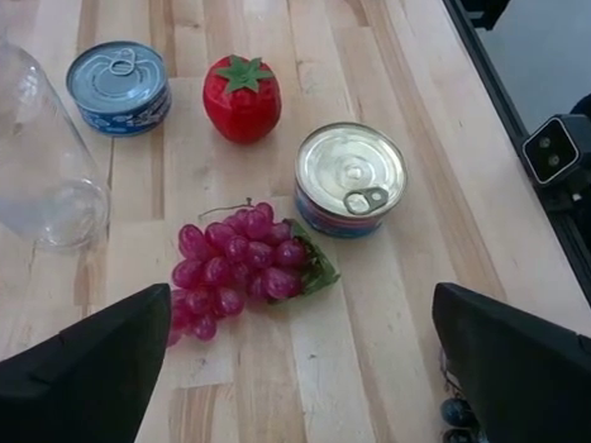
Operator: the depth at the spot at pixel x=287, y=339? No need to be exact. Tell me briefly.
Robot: Approximately 289 millimeters.
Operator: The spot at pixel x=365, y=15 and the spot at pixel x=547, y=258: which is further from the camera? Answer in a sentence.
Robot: The spot at pixel x=365, y=15 is more distant.
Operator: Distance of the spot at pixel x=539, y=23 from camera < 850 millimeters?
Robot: No.
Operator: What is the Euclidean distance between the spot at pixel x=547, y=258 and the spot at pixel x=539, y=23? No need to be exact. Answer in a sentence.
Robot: That's roughly 1928 millimeters.
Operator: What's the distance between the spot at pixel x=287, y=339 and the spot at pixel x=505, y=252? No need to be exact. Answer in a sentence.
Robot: My estimate is 190 millimeters.
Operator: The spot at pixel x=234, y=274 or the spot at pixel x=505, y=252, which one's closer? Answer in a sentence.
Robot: It looks like the spot at pixel x=234, y=274 is nearer.
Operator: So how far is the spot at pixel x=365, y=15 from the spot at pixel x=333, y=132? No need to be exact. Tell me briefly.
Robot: Best guess: 214 millimeters.
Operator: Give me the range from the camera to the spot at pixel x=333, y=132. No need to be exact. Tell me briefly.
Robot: Around 325 millimeters.
